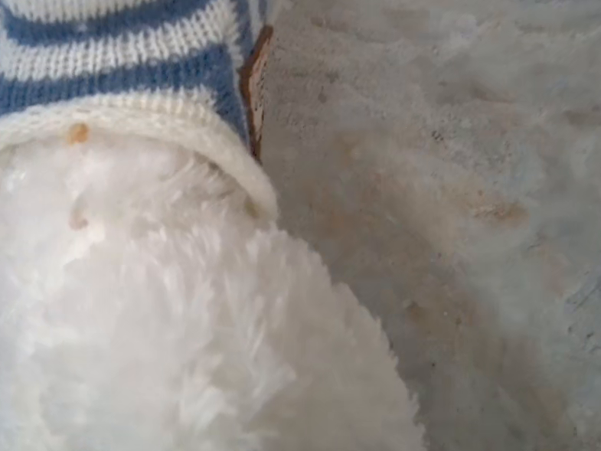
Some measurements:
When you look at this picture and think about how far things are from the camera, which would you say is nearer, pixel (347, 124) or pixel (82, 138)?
pixel (82, 138)
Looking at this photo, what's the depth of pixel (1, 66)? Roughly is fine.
0.11 meters
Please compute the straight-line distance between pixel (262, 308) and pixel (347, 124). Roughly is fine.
0.20 meters
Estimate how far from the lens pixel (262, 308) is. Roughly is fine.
0.10 meters
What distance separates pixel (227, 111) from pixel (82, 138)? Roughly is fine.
0.03 meters
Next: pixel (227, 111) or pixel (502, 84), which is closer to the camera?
pixel (227, 111)
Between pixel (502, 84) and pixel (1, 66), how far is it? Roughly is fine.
0.25 meters
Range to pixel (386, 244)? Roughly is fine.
0.27 meters
